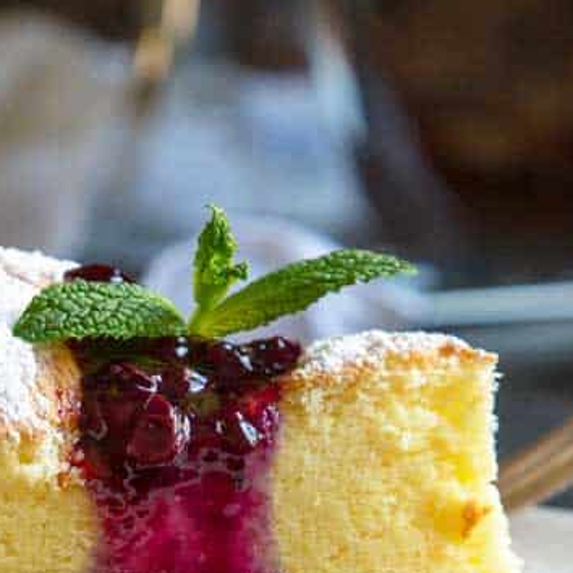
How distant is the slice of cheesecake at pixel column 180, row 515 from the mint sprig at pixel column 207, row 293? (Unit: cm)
3.5
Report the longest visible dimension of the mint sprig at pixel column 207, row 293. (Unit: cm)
5.8
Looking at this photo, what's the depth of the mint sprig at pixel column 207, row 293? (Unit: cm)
59.1
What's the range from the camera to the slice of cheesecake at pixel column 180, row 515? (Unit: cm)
57.7
